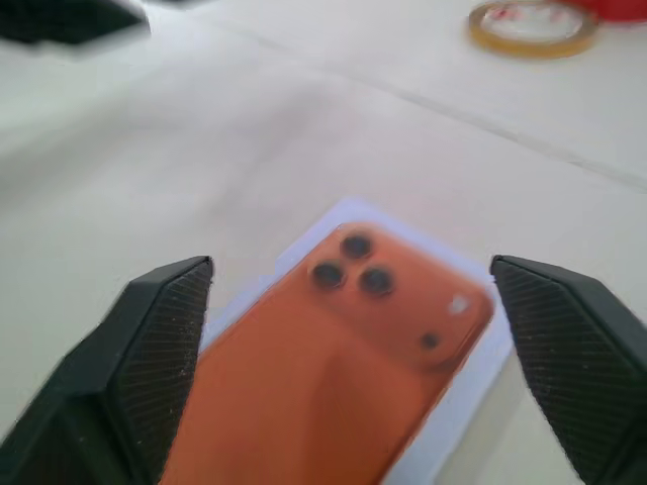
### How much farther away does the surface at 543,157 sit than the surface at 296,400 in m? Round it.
~0.10 meters.

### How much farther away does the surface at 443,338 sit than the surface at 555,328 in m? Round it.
~0.08 meters.

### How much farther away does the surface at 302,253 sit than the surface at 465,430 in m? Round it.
~0.07 meters.

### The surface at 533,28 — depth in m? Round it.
~0.35 meters.

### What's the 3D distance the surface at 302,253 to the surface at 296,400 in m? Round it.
~0.09 meters.

